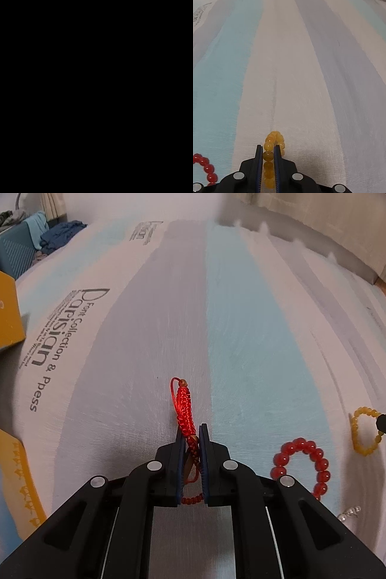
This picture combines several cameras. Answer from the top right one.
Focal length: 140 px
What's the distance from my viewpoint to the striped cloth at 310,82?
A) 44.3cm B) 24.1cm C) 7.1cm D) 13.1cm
B
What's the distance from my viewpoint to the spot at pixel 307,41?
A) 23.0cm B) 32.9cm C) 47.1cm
B
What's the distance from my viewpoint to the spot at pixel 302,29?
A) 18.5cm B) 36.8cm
B
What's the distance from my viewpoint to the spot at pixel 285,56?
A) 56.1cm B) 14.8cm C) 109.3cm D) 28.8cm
D
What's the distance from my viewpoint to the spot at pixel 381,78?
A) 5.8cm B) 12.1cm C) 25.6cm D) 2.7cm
C
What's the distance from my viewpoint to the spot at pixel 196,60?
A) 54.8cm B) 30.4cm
B
